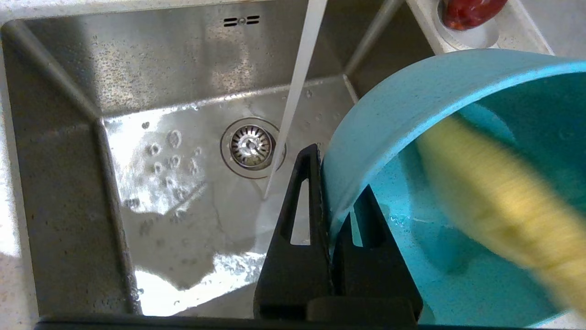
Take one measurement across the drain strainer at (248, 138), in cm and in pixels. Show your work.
Physical size ≈ 10.9 cm
Opposite edges: (241, 175), (253, 117)
Size in the image = √((253 - 241)² + (175 - 117)²) = 59 px
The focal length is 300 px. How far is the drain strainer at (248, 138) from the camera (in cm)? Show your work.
Distance = focal length · physical size / size in the image = 300 · 10.9 / 59 = 55.4 cm
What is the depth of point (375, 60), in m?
0.510
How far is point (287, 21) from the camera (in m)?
0.418
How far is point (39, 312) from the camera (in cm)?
22.7
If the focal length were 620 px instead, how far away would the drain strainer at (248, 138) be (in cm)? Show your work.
Distance = focal length · physical size / size in the image = 620 · 10.9 / 59 = 114.5 cm
